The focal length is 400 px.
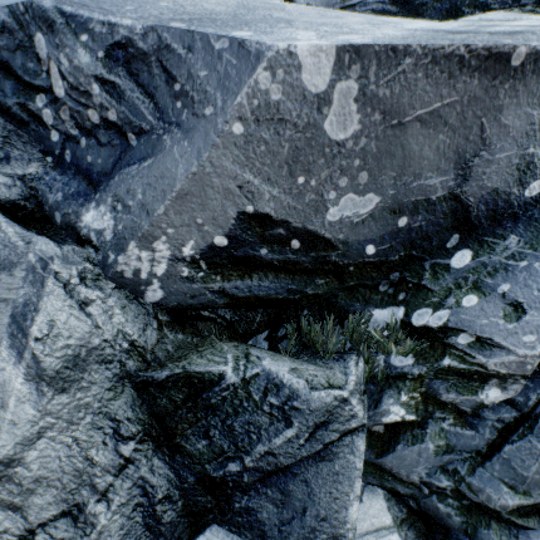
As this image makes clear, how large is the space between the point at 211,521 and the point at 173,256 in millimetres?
2135

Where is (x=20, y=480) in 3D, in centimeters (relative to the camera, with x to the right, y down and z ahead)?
(-153, 129, 255)

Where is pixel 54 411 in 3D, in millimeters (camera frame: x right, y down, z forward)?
(-1405, 922, 2700)

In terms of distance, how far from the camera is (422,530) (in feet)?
13.4

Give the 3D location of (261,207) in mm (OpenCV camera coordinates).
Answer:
(-53, -435, 2789)

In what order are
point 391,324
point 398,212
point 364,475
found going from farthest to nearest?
point 364,475
point 391,324
point 398,212

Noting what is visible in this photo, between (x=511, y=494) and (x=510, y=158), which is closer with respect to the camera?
(x=510, y=158)

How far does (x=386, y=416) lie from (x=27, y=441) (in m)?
2.61

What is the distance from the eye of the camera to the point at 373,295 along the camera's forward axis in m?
3.50

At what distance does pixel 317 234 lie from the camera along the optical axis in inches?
118

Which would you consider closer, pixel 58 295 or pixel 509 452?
pixel 58 295

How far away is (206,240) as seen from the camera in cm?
290

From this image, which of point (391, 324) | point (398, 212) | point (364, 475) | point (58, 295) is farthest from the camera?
point (364, 475)

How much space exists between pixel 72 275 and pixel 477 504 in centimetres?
414

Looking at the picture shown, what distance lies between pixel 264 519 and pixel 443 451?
1697mm

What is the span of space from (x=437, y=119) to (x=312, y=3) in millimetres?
2758

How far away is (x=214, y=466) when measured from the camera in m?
3.13

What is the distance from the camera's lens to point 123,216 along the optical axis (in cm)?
277

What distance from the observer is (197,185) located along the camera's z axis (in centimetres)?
261

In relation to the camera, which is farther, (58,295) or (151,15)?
(58,295)

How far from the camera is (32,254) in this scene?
272cm

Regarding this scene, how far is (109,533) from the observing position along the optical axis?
9.40 ft

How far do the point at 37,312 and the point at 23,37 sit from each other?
179 cm
